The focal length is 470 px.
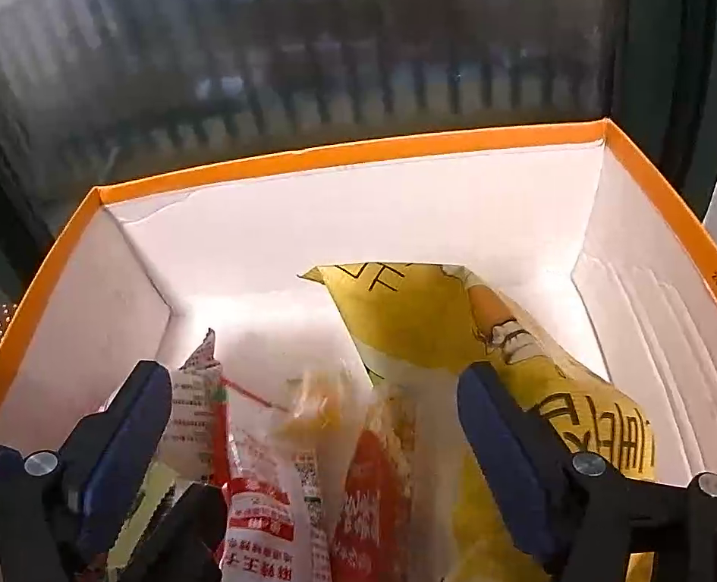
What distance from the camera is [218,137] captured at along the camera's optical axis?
448 millimetres

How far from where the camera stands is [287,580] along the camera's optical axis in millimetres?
144

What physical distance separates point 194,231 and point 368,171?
0.349 feet

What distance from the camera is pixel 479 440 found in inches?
3.82

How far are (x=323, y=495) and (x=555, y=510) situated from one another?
14.3 centimetres

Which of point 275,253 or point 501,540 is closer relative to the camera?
point 501,540

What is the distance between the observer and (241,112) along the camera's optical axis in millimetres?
427

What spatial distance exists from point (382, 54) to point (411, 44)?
0.029 m

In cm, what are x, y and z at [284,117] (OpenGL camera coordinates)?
(-7.2, 17.0, -43.3)

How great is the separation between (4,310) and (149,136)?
0.784ft

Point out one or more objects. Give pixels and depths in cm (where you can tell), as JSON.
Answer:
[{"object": "red-and-white sachet", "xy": [271, 547], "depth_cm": 15.1}, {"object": "box", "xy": [688, 259], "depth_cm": 15.7}, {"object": "red packet", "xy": [369, 494]}, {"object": "big yellow bag", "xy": [476, 327], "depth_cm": 13.1}]

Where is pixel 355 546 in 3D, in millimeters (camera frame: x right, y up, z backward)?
(1, -97, -159)

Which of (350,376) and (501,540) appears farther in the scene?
(350,376)

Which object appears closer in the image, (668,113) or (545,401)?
(545,401)

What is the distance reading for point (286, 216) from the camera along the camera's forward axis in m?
0.247

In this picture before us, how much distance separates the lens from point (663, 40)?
1.057 feet

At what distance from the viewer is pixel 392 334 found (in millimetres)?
152

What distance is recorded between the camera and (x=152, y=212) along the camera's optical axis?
0.245m
